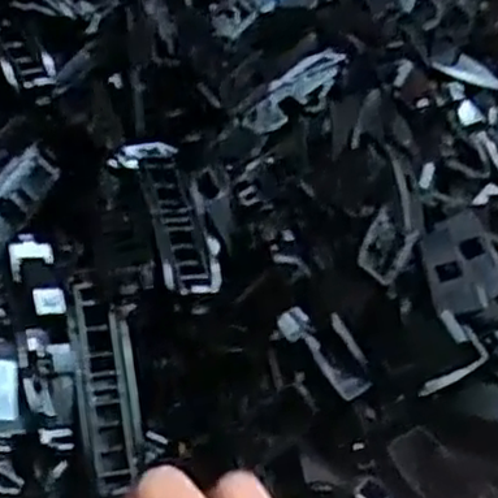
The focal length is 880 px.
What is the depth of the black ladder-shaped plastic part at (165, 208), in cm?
34.1
